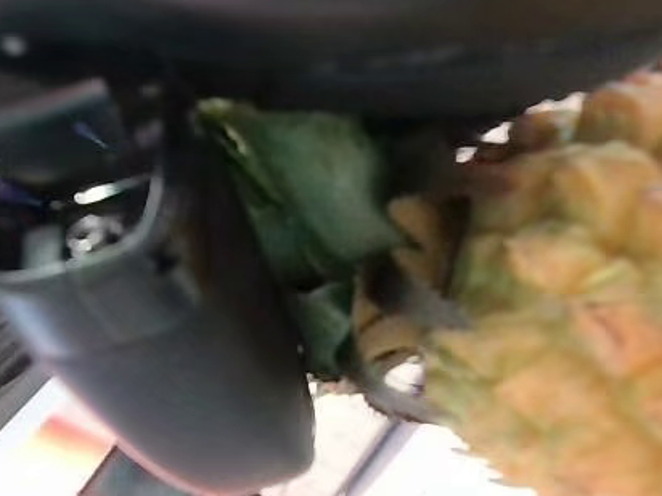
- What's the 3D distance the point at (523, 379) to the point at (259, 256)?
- 4.2 centimeters
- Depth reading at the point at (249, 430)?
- 7.5 centimeters.
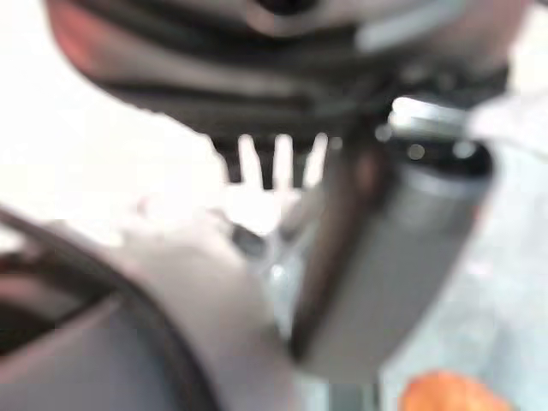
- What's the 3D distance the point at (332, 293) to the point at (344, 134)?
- 4.0 centimeters
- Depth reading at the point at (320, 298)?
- 7.1 centimeters.
